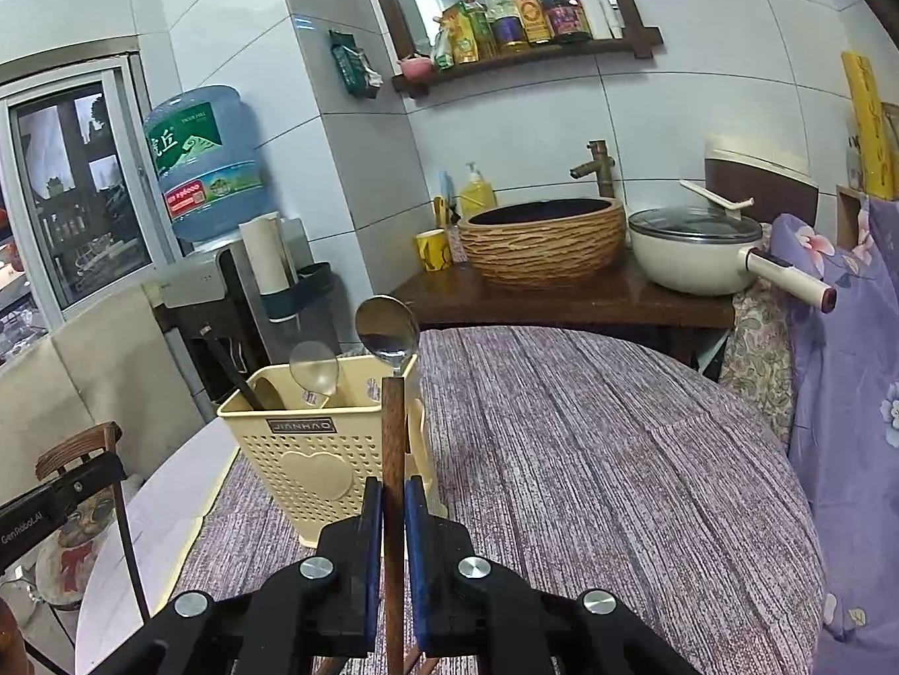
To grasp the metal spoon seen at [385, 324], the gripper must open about 48 millimetres.
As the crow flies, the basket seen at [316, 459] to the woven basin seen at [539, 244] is 604 millimetres.
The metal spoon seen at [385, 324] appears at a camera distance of 264 millimetres.
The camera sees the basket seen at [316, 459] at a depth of 274 millimetres.
